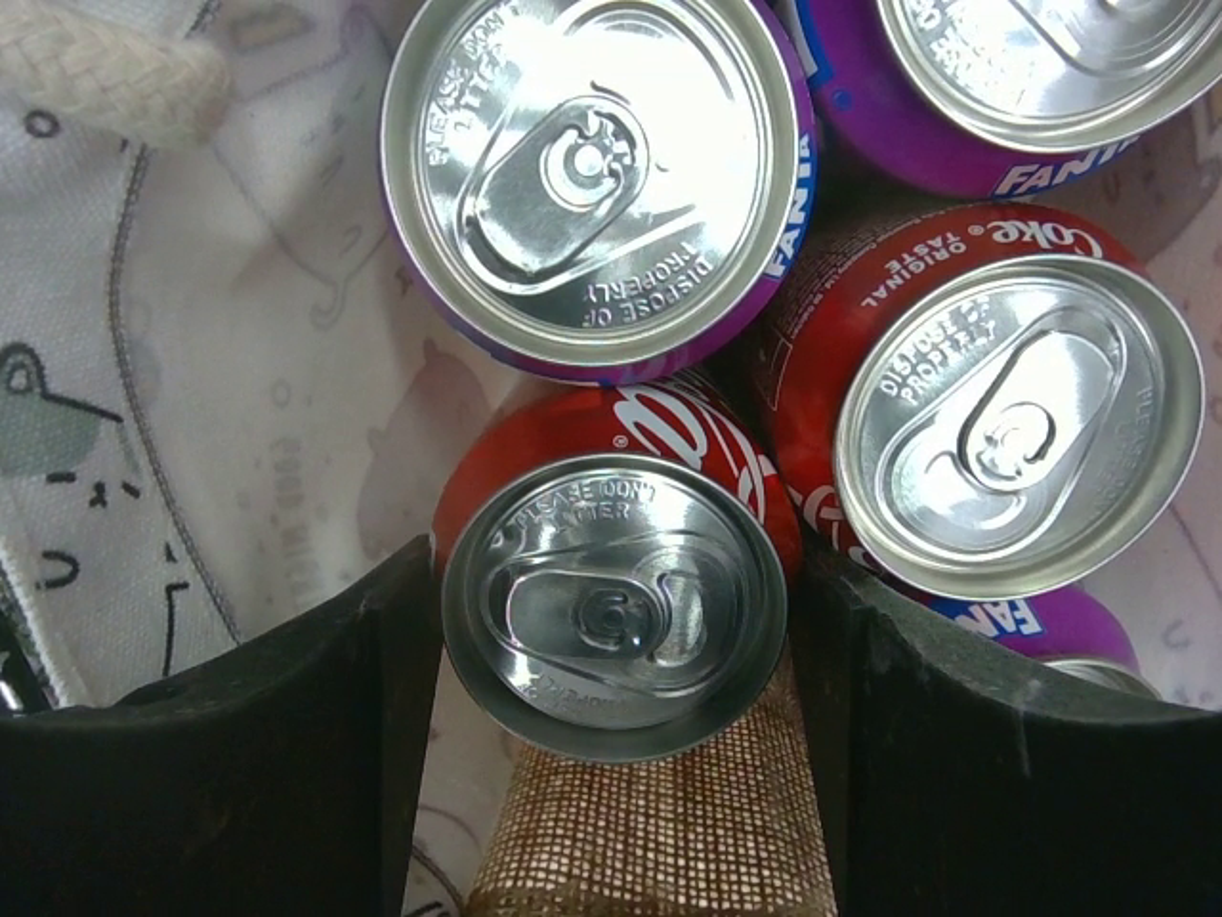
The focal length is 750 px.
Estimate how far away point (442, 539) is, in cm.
11.8
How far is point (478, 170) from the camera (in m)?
0.10
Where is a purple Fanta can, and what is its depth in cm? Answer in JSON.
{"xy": [961, 96], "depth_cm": 9.4}
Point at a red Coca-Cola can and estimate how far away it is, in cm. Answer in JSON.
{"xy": [978, 381], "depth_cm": 10.5}
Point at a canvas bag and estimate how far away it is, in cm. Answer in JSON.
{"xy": [142, 262], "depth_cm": 9.4}
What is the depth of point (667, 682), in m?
0.12
